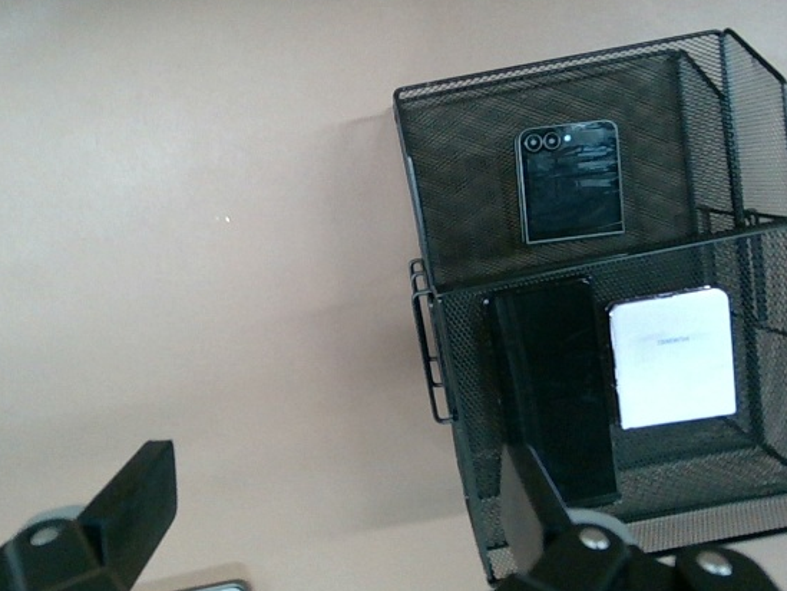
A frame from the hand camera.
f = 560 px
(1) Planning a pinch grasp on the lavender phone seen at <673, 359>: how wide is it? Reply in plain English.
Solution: Somewhere near 7.6 centimeters.
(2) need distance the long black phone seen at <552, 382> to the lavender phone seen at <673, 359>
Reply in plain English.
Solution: approx 7.8 centimeters
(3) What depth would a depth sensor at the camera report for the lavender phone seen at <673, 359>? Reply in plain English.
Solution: I'd say 35.3 centimeters.
